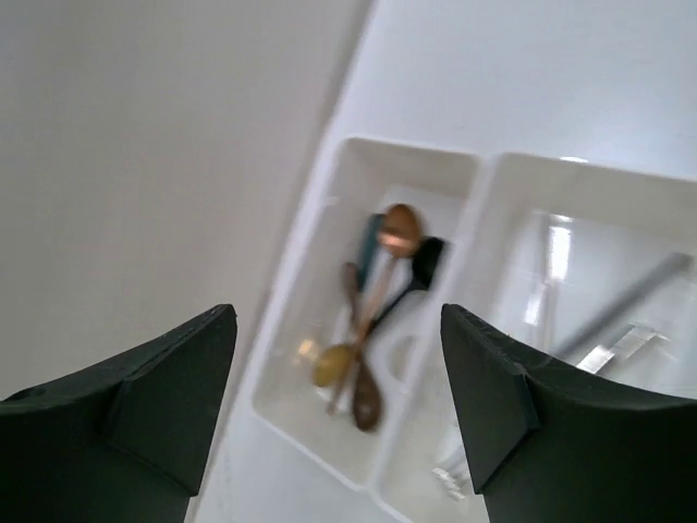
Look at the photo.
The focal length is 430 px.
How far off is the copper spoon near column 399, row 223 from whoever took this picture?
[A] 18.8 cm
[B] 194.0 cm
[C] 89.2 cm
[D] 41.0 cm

D

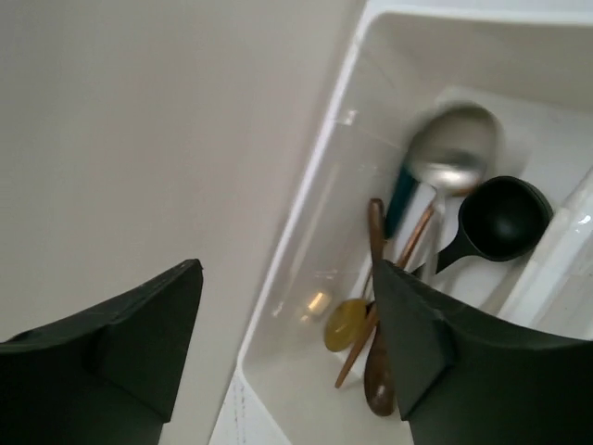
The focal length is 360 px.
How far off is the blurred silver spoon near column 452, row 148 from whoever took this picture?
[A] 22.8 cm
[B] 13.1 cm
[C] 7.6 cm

A

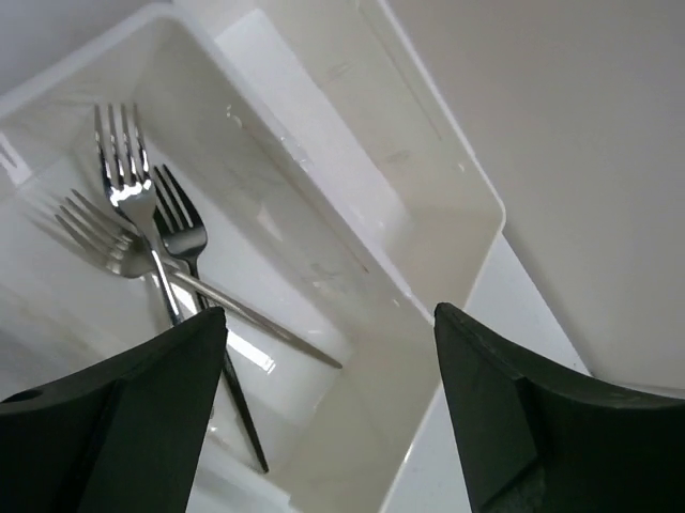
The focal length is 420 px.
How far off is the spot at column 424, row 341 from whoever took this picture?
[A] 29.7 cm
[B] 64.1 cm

A

